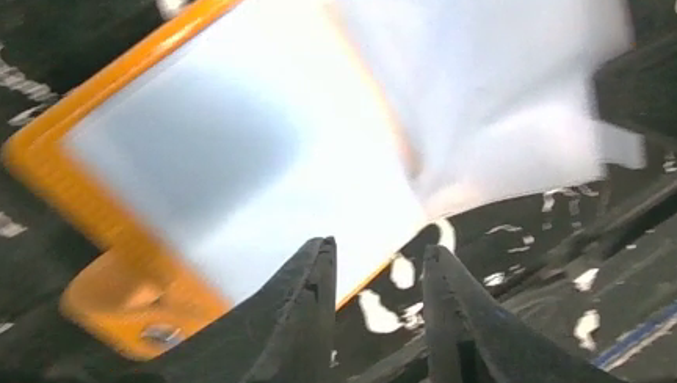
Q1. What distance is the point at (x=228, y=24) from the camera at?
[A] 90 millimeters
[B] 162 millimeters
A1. B

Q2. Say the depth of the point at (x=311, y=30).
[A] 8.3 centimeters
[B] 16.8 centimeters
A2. B

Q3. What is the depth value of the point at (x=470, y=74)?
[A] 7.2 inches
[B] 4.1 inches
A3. A

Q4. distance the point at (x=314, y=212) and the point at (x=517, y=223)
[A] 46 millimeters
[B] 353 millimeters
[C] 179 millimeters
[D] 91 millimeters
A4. D

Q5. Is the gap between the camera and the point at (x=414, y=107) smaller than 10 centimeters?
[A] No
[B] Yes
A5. A

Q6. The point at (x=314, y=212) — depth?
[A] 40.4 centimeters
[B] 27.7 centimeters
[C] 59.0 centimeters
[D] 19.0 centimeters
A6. D

